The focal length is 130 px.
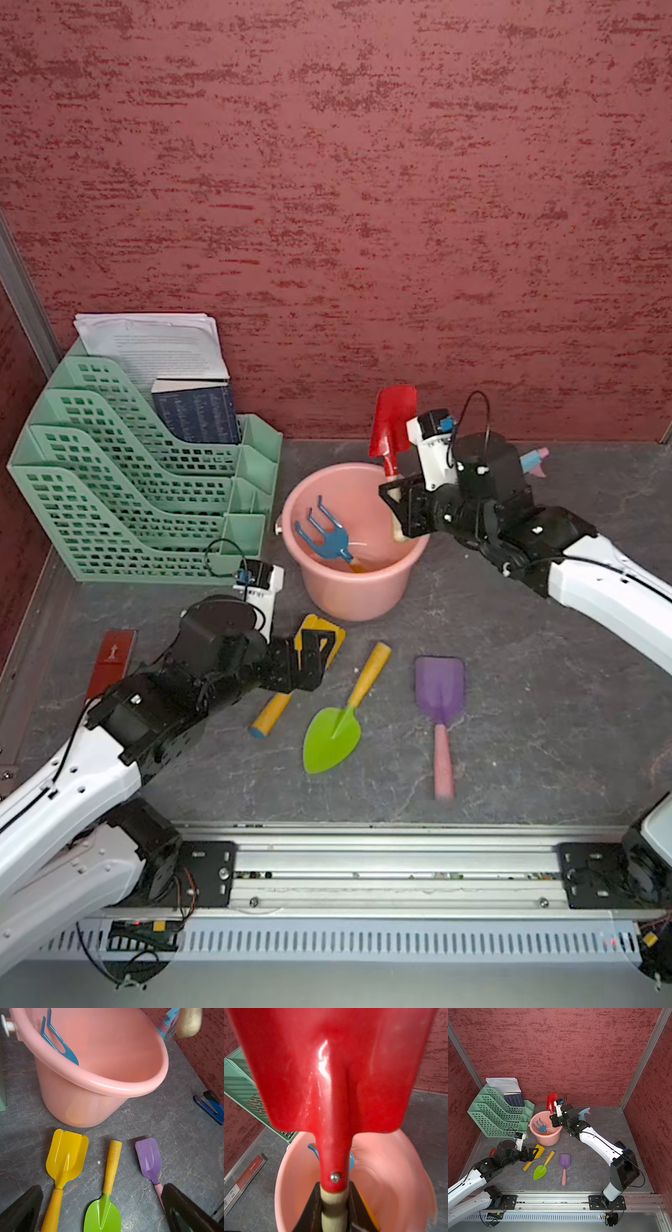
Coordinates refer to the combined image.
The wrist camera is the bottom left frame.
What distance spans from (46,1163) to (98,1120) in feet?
0.394

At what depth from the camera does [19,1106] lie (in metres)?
0.249

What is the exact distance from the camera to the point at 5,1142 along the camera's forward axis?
214 millimetres

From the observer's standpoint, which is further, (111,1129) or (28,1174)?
(111,1129)

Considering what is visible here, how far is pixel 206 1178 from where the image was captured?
1.326ft

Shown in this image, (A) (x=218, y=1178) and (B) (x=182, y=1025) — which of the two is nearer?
(B) (x=182, y=1025)

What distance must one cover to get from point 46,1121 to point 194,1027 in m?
0.276

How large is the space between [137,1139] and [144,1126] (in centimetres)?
4.8

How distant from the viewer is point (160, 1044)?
0.694ft

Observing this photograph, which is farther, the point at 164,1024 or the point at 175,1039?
the point at 175,1039

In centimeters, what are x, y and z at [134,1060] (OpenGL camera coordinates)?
(4.3, 10.8, -24.8)

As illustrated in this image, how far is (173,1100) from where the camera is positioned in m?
0.496

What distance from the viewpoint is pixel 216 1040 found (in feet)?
2.023

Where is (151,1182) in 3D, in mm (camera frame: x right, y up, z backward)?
(93, -141, -315)

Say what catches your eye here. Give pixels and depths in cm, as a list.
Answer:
- yellow shovel [67, 1155]: 24.6 cm

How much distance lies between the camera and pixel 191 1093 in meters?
0.575

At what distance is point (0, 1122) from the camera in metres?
0.223

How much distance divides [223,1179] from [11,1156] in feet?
1.948
